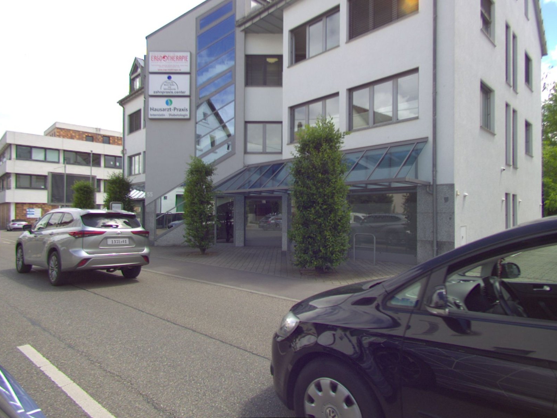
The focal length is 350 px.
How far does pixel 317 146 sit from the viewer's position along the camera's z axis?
29.8ft

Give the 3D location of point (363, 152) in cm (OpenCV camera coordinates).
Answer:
(299, -193, 1214)

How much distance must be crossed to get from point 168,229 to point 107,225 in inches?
375

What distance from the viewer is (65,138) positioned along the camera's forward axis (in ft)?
166

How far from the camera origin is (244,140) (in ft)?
56.0

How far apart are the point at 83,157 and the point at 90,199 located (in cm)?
3563

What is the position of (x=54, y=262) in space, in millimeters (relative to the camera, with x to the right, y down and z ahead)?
(-4913, 1129, 7665)

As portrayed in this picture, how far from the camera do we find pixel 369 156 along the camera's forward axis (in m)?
11.7

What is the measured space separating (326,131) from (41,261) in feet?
24.9

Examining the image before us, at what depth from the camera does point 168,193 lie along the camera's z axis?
1674 cm

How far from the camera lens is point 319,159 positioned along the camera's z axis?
8984mm

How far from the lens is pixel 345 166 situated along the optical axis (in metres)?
9.07

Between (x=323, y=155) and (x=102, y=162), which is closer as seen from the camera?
(x=323, y=155)

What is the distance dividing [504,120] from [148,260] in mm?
13807

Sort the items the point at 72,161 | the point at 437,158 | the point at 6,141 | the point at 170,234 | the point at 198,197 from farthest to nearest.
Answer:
the point at 72,161
the point at 6,141
the point at 170,234
the point at 198,197
the point at 437,158

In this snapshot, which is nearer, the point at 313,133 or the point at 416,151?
the point at 313,133

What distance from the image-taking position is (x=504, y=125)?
13501 millimetres

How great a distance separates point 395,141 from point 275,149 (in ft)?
23.9

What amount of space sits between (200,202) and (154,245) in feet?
17.6

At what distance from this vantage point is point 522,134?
15571 millimetres

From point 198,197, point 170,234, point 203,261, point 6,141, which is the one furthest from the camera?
point 6,141

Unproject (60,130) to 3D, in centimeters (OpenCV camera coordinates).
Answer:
(-3145, -1104, 5030)

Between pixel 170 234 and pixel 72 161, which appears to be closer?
pixel 170 234
